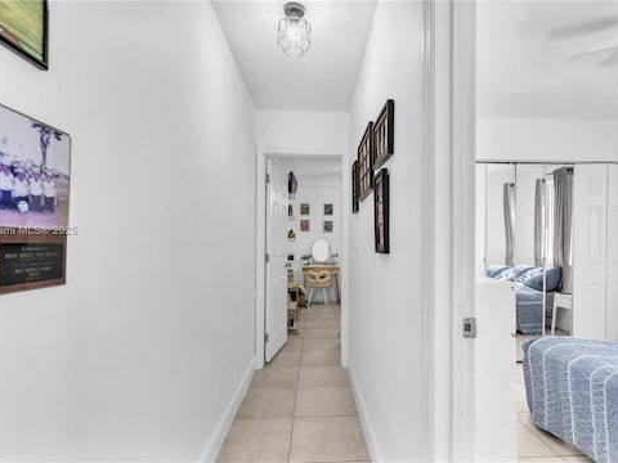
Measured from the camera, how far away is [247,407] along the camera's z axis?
2.71 meters

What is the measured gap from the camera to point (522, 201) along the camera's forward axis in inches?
152

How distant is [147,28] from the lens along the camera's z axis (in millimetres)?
1263

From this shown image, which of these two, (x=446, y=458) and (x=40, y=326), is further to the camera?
(x=446, y=458)

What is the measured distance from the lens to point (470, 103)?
1.08 meters

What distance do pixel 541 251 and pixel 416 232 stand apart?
3.42 meters

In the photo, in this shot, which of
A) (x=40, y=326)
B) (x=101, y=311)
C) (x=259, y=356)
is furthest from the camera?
(x=259, y=356)

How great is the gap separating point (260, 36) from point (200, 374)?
80.8 inches

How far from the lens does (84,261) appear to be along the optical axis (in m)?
0.93

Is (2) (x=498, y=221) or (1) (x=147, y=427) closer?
(1) (x=147, y=427)

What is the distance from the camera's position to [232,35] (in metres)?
2.35

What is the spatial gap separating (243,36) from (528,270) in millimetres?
3718

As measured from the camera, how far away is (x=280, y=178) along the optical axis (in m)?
4.31

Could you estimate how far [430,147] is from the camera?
1.10m

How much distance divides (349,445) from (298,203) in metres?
5.56

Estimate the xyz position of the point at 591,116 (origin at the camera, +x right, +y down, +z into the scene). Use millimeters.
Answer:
(2886, -1176, 3584)

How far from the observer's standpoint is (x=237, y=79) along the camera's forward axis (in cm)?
275

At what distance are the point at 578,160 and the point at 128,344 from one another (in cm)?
439

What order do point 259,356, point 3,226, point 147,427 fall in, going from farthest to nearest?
point 259,356 → point 147,427 → point 3,226

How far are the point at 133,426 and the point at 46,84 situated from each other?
100 cm

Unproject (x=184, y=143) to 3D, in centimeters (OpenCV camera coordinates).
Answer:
(-55, -39, 164)

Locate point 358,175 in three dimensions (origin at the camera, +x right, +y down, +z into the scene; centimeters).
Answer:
(38, -43, 277)

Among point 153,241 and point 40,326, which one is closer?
point 40,326
